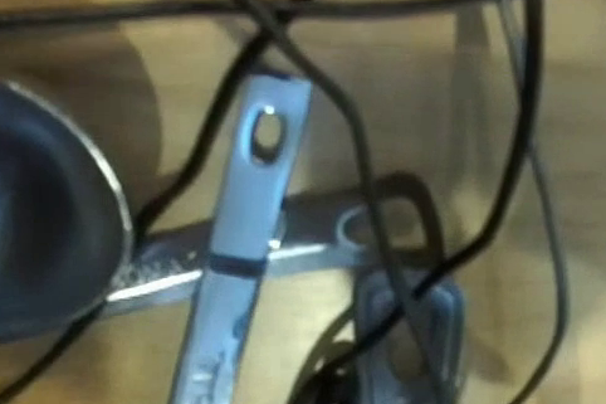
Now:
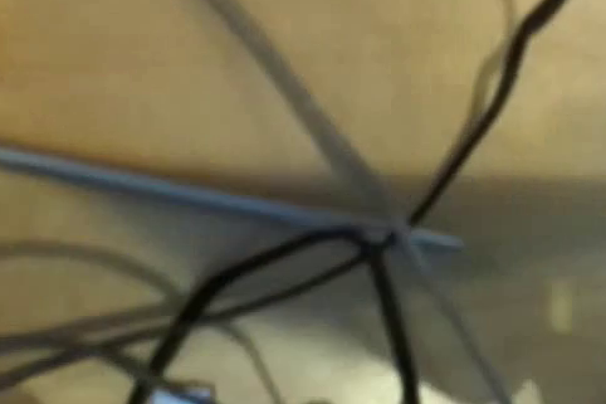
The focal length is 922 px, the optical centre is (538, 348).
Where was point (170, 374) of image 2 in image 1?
[284, 60]
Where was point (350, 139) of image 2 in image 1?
out of view
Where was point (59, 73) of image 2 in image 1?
out of view
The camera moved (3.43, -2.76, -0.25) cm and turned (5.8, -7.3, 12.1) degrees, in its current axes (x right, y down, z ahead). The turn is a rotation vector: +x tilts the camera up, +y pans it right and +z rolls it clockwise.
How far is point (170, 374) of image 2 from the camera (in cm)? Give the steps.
Same point in image 1: (284, 60)
Lens distortion: small
Without the rotation = (284, 60) rotated by (-5.8, 7.3, -12.1) degrees = (368, 210)
Parallax in x = 368 - 170 = 198 px
Pixels from centre = 368 - 538 = -170 px
Depth = (focal length * move right - pixels from centre * move ahead) / parallax = (922 * 3.43 - (-170) * (-0.25)) / 198 = (3162.46 - 42.5) / 198 = 3119.96 / 198 = 15.8 cm
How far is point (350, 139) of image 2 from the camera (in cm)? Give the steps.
Same point in image 1: out of view, so can't triangulate
Depth by eye ≈ 14.8 cm
